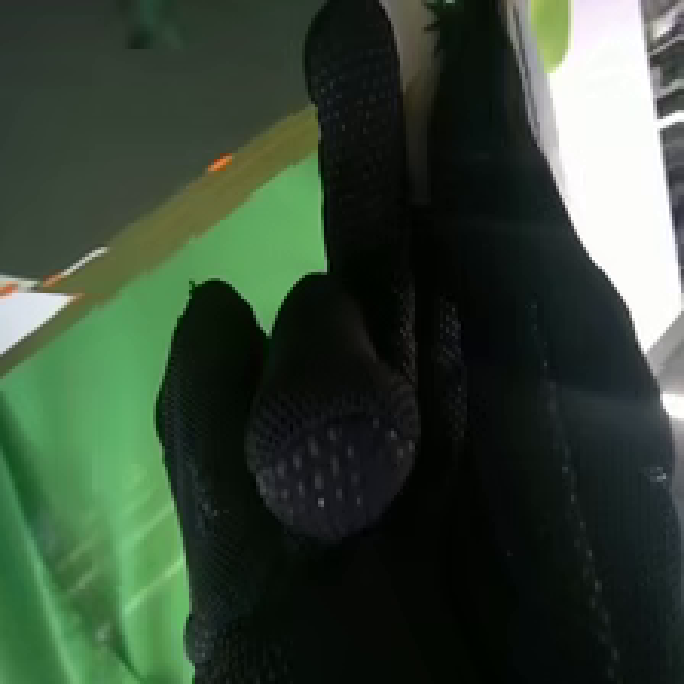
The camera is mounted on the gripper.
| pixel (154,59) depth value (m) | 0.182 |
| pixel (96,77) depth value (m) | 0.171 |
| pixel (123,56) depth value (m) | 0.173 |
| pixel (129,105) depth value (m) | 0.188 |
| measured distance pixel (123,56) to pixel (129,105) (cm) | 1.9 |
